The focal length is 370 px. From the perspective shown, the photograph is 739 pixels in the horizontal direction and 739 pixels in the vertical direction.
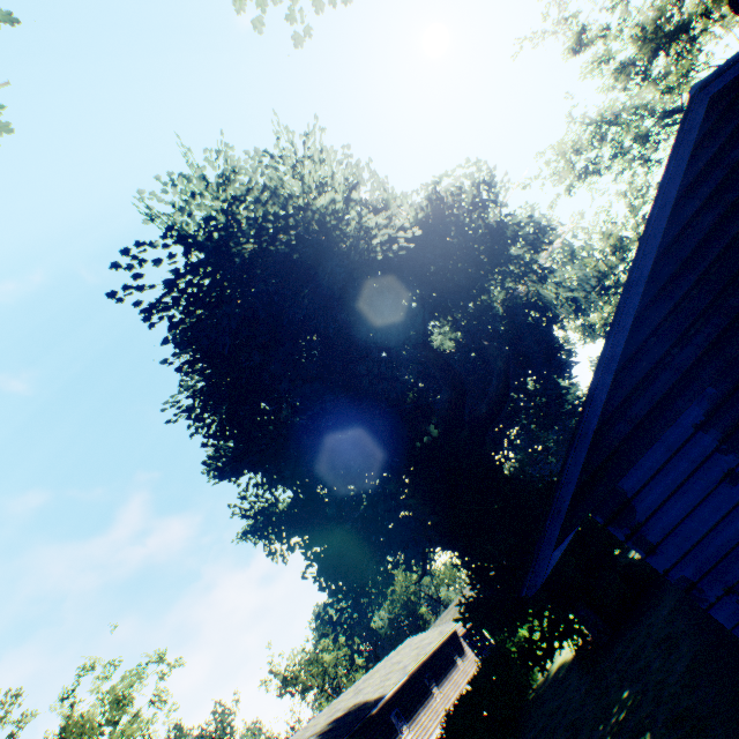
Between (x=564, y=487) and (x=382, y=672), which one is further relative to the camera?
(x=382, y=672)

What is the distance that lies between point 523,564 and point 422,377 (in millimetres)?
11668

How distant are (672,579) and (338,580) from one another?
21136 millimetres

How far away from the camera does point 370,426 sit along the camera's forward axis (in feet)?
63.7

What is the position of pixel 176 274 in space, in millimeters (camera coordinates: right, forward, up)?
(-6911, 13203, 3404)

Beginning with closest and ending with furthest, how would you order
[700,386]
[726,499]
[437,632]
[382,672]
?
[726,499], [700,386], [382,672], [437,632]

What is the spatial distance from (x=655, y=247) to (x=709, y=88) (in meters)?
2.12

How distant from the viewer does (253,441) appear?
2191 centimetres

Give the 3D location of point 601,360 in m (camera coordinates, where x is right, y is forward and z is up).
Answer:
(2.92, 4.66, 0.11)

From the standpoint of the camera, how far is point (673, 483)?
4508 millimetres

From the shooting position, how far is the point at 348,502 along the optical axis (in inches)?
815

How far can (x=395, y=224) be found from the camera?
469 inches

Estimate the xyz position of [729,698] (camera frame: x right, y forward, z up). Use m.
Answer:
(6.73, 6.91, -6.14)

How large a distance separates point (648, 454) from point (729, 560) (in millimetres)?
1287

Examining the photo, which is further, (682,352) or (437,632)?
(437,632)

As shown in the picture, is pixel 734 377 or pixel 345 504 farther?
pixel 345 504

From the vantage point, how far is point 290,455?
20531mm

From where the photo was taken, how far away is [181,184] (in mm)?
11898

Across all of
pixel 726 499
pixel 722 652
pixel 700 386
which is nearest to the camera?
pixel 726 499

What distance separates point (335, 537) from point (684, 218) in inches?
751

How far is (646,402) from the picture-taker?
4812mm

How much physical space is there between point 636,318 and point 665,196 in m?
1.53

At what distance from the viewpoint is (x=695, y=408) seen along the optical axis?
14.9 feet
